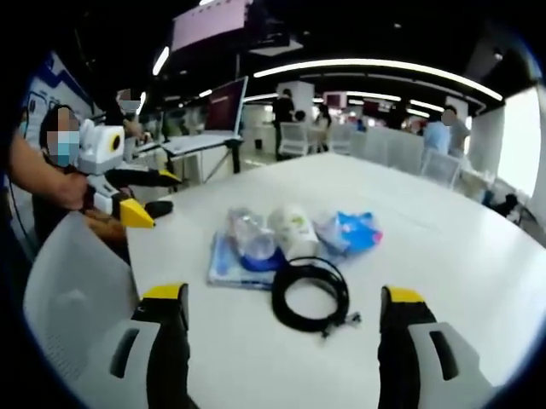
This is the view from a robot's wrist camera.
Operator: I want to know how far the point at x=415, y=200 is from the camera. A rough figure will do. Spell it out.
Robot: Five hundred twenty-three millimetres
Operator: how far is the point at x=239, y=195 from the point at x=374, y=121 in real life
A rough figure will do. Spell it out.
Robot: Three thousand three hundred fifteen millimetres
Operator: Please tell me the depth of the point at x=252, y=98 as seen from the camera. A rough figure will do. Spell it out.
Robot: Four thousand four hundred ninety-one millimetres
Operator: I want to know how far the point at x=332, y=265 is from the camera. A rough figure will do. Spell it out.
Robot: Two hundred forty-one millimetres
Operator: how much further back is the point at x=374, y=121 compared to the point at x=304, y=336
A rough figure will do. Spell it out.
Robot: Two thousand six hundred one millimetres
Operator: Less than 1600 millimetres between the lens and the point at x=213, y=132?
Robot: Yes
